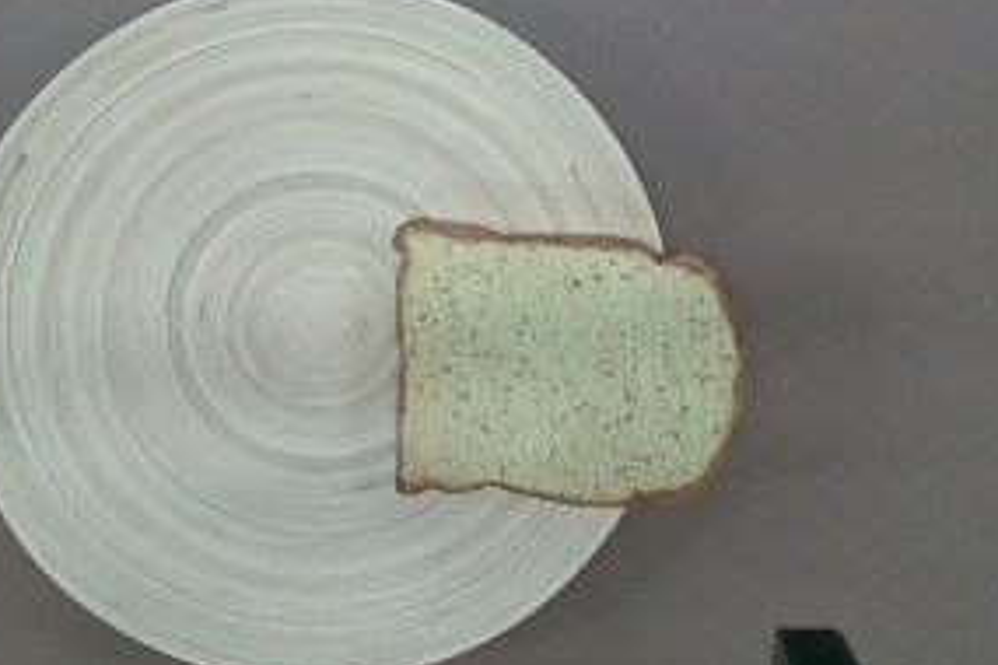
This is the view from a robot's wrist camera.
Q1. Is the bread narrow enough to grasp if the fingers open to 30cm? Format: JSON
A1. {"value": true}

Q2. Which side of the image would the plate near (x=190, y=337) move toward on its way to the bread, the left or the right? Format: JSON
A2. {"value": "right"}

